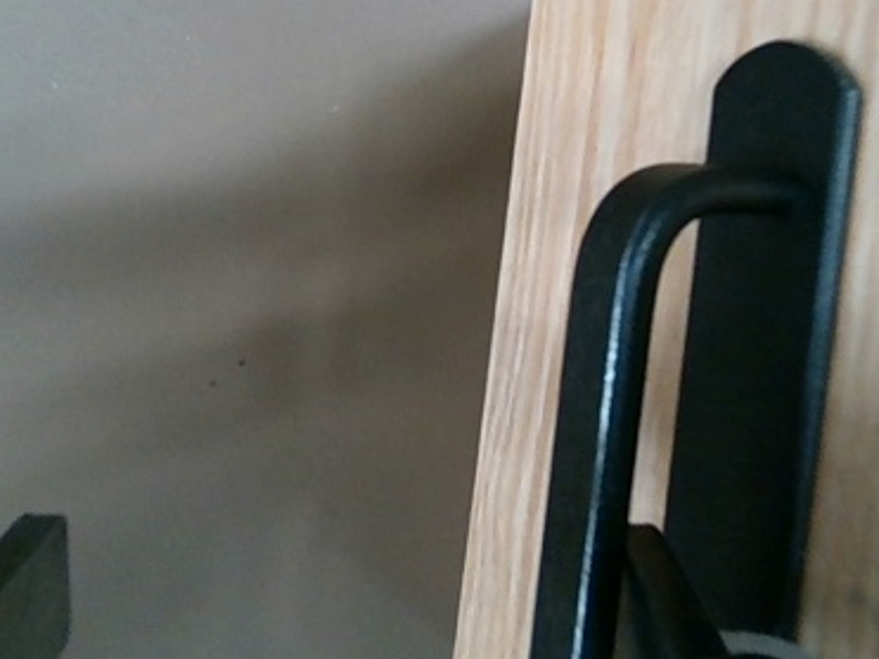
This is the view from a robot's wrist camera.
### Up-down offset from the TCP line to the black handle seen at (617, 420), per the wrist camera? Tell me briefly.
Jog 2.4 cm up.

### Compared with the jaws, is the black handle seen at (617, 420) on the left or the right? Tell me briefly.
right

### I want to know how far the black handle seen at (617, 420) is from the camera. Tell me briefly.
13.3 cm.

